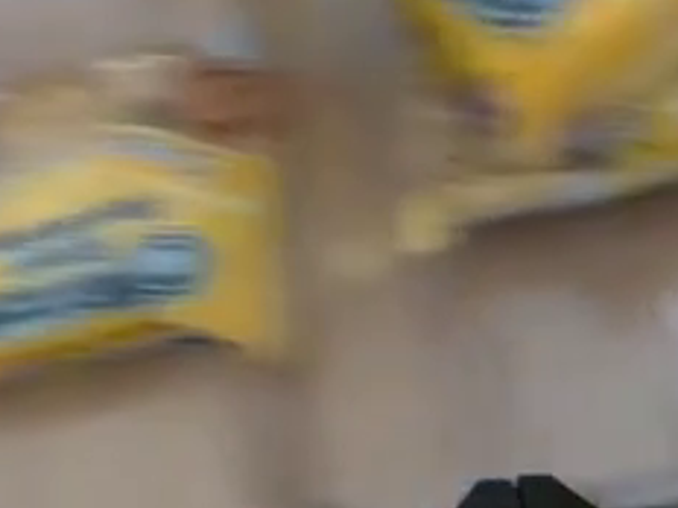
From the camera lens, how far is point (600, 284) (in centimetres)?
24.2

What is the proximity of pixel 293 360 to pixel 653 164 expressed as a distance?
0.112 meters

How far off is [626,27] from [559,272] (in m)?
0.071

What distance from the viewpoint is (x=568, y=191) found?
0.243m

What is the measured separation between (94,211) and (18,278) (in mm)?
31

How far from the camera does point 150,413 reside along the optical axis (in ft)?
0.933

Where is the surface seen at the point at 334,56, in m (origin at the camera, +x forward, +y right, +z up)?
(0.321, -0.001, 0.064)

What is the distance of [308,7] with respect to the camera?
0.338 meters

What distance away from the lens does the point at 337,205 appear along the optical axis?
0.957ft

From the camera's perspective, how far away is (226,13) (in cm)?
35.5

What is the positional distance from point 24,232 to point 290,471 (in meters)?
0.112

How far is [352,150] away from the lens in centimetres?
29.9

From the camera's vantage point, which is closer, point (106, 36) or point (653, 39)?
point (653, 39)

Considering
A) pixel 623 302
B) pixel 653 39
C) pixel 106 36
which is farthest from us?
pixel 106 36

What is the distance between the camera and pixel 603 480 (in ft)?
0.712

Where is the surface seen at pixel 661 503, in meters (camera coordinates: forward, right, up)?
(0.209, 0.075, -0.058)

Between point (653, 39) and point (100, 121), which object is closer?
point (653, 39)

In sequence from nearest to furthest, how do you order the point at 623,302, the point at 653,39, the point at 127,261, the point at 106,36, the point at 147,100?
the point at 653,39 → the point at 623,302 → the point at 127,261 → the point at 147,100 → the point at 106,36

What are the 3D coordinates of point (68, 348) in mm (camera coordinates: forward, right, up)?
(283, -79, -29)

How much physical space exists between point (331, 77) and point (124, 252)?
3.65 inches

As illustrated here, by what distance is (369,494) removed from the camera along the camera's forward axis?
24.1 cm

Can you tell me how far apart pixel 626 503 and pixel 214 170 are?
150mm

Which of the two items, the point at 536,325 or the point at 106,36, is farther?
the point at 106,36
